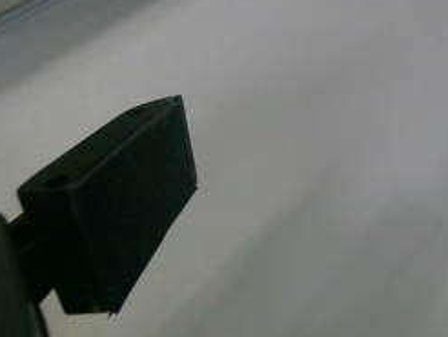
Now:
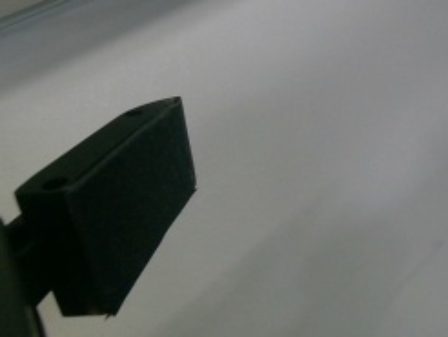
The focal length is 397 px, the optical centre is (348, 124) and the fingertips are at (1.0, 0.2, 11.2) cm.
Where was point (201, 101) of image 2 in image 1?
[191, 92]
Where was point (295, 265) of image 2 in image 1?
[295, 252]
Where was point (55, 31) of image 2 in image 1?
[37, 32]
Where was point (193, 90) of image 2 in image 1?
[184, 82]
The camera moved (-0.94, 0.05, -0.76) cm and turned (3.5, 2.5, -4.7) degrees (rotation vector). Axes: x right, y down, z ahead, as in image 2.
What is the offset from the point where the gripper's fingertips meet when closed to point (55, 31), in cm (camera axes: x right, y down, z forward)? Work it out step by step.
Same point in image 1: (37, 32)
Lens distortion: small
With the camera's turn undone = (37, 32) rotated by (-3.5, -2.5, 4.7) degrees = (21, 28)
Disparity in x = 21 - 55 = -34 px
Pixels from centre = 21 - 348 = -327 px
Depth = (focal length * move right - pixels from centre * move ahead) / disparity = (397 * (-0.94) - (-327) * (-0.76)) / (-34) = (-373.18 - 248.52) / (-34) = -621.7 / (-34) = 18.3 cm
Right of the camera ≈ -13.7 cm
Down from the camera ≈ -4.3 cm
Offset = (right, down, depth) - fingertips = (-13.7, -4.3, 18.3) - (1.0, 0.2, 11.2) = (-14.7, -4.5, 7.1) cm
If I closed now, would that point be between the fingertips? no
